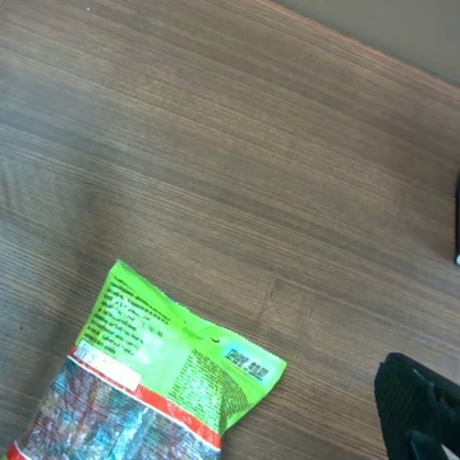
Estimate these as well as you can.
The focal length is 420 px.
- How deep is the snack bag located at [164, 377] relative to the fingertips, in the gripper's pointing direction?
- 13 cm.
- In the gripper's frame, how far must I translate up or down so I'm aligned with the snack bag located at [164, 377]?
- 13 cm down.
